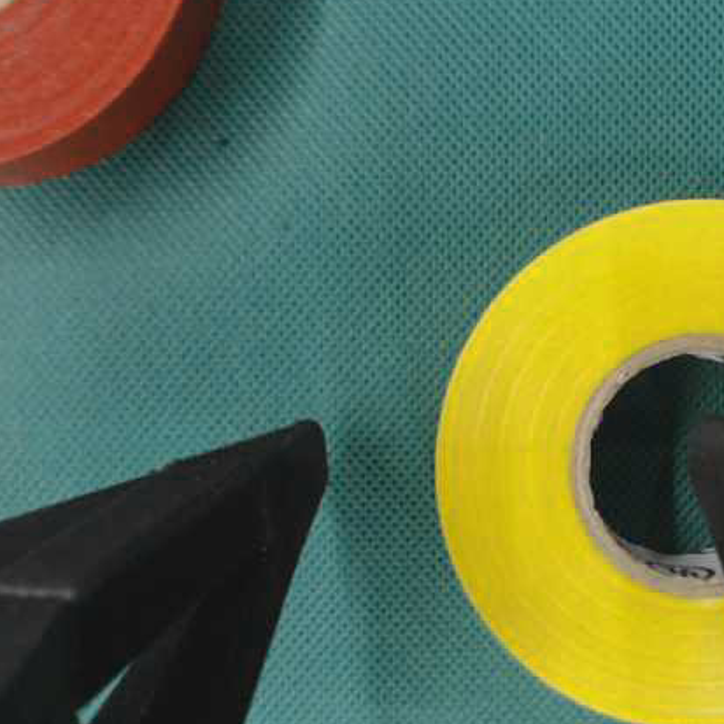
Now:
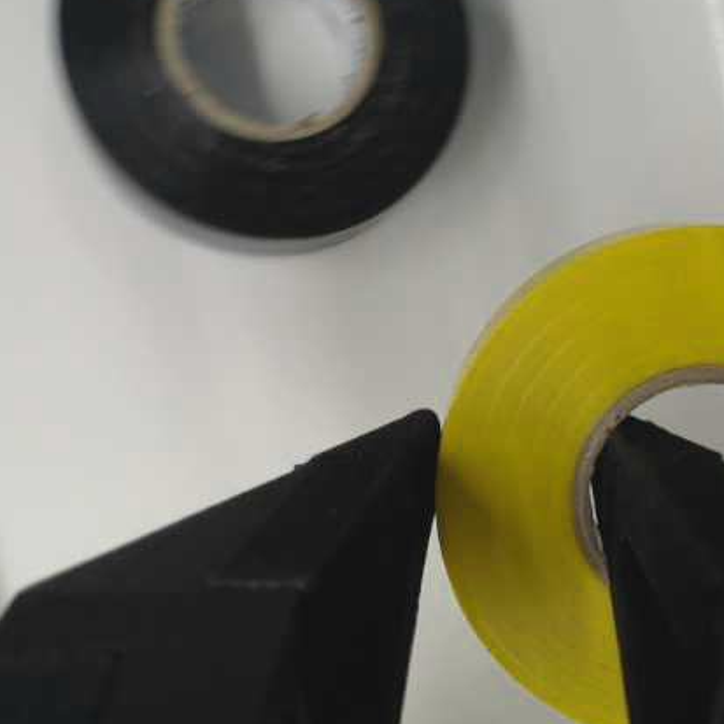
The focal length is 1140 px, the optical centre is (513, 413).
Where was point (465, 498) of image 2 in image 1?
moved
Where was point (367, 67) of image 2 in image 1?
out of view
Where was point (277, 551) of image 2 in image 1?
on the gripper
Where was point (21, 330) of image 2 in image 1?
out of view
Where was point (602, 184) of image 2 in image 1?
out of view
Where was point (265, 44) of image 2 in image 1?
out of view
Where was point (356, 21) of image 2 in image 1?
out of view
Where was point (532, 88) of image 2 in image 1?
out of view
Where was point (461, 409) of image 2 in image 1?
moved
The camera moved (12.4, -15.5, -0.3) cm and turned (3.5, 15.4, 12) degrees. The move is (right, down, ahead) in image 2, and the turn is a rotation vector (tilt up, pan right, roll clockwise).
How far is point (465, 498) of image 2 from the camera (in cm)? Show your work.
In image 1: it moved, so can't triangulate
Depth by eye ≈ 14.3 cm
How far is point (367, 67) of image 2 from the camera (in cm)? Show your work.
In image 1: out of view, so can't triangulate
Depth by eye ≈ 20.3 cm
